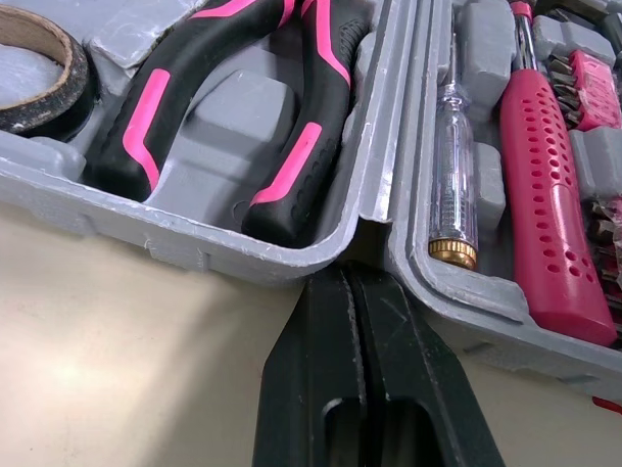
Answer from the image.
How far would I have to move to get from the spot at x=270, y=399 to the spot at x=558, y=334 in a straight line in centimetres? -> 6.2
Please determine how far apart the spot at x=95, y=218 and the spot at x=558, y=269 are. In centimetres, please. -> 10.4
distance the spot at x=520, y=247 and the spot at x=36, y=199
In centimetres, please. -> 11.1
